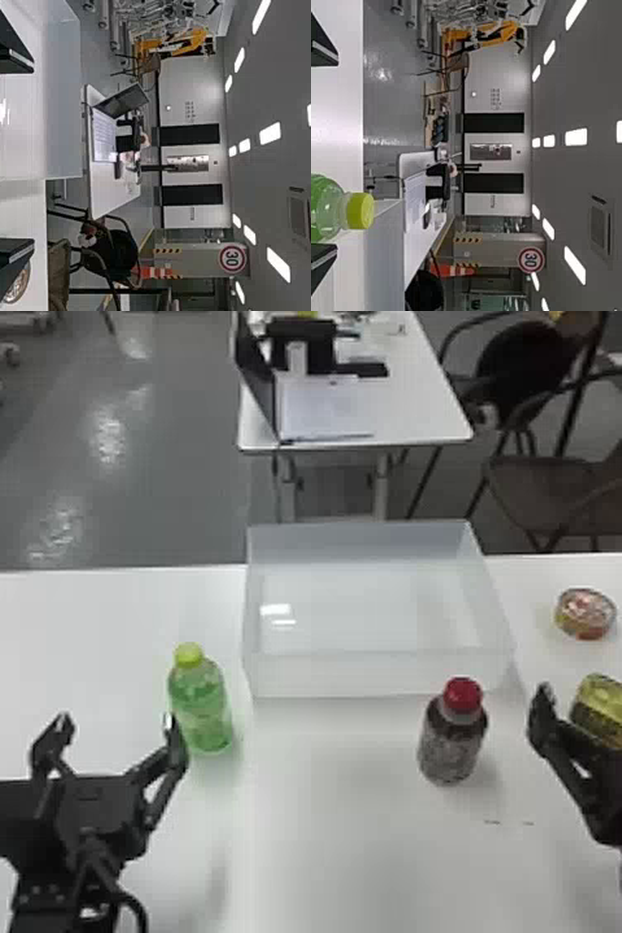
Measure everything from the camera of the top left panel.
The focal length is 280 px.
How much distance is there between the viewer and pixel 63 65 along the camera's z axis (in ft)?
1.95

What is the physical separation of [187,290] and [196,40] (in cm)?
657.2

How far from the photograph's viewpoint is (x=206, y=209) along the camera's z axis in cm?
737.5

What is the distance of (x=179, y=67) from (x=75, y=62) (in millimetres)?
6888

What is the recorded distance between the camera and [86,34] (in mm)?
3259

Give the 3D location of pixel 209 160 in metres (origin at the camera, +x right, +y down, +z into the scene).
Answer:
(1.390, 0.117, 7.255)

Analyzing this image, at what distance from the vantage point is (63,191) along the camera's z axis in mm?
2377

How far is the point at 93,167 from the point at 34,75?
2.322 feet

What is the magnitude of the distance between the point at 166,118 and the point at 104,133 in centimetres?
592.3

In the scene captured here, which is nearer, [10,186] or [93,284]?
[10,186]

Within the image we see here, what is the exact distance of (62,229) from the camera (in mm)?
2470

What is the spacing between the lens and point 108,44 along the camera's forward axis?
4.11 metres

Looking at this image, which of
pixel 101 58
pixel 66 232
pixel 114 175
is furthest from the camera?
pixel 101 58

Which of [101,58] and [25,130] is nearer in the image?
[25,130]

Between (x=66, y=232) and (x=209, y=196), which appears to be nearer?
(x=66, y=232)

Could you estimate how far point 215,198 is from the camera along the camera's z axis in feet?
24.11

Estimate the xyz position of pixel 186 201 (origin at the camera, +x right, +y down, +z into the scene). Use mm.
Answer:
(804, 1213, 7414)

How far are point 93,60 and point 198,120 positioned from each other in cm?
416.1

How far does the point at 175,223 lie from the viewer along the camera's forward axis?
7456 mm

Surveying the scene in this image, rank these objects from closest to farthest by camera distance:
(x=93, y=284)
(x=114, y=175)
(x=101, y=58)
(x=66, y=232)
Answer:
(x=114, y=175)
(x=66, y=232)
(x=93, y=284)
(x=101, y=58)

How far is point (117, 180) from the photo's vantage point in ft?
5.31

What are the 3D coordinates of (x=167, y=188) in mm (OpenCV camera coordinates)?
(325, 869, 7407)

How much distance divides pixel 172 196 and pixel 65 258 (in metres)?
6.03
